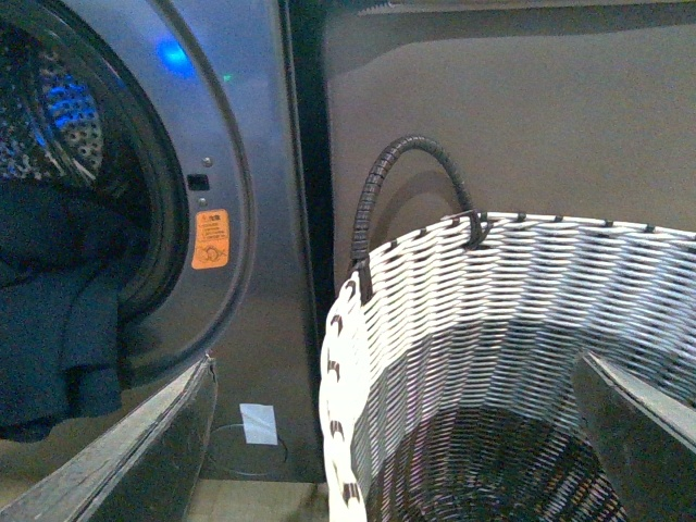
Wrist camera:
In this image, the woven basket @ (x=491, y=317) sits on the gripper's right.
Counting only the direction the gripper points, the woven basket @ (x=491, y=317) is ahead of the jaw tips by 22.1 centimeters.
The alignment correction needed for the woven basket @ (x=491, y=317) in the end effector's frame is 11.2 centimeters to the right and 15.1 centimeters down.
